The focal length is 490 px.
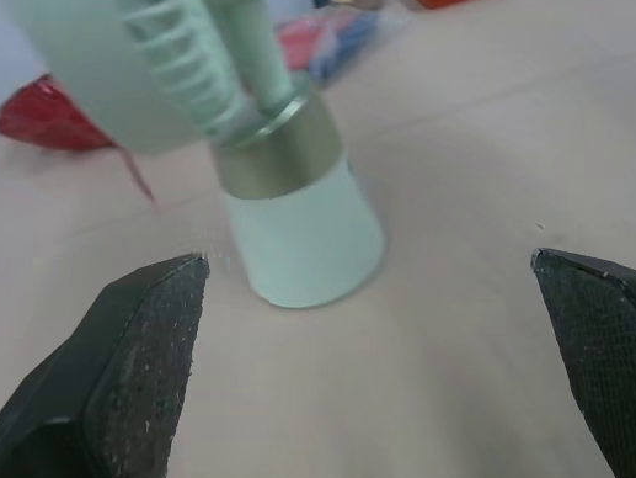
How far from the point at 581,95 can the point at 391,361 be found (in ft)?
0.813

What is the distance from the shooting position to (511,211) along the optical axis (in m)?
0.252

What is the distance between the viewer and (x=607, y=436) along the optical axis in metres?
0.074

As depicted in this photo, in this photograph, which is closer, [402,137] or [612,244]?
[612,244]

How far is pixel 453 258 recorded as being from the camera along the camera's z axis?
239 mm

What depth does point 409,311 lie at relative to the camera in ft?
0.724

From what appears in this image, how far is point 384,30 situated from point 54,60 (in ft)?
1.504

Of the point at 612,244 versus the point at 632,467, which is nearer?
the point at 632,467

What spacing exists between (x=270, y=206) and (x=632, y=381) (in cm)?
17.2

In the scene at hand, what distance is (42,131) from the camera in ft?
1.458

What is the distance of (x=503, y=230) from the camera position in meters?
0.243

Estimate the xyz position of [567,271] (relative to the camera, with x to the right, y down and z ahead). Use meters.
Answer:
(0.046, 0.006, 0.085)

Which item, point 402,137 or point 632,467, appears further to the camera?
point 402,137

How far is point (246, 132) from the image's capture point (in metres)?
0.205

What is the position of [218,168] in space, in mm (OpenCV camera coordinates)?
(-46, -33, 227)

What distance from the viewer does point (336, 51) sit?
44.9 cm

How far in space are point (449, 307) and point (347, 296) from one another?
5.0 cm

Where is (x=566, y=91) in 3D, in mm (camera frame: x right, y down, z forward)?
(178, -105, 333)

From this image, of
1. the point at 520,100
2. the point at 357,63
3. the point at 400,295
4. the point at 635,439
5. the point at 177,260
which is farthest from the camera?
the point at 357,63

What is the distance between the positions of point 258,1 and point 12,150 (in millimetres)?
426

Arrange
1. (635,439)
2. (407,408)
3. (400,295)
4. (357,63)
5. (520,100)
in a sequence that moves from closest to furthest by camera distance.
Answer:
1. (635,439)
2. (407,408)
3. (400,295)
4. (520,100)
5. (357,63)

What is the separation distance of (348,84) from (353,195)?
9.19 inches

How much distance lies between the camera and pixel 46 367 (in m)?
0.063
